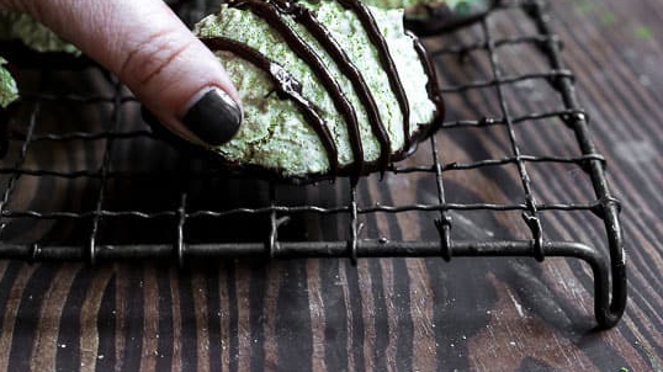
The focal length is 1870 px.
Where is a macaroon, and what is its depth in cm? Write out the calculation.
Location: (323, 84)
Edges: (195, 30), (439, 123)
Size in the image = √((439 − 195)² + (123 − 30)²) = 261 px
Real size ≈ 6.0 cm
Distance = focal length × real size / size in the image = 1870 × 6.0 / 261 = 43.0 cm
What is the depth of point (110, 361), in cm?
40.1
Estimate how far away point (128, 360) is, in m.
0.40
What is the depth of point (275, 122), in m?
0.42
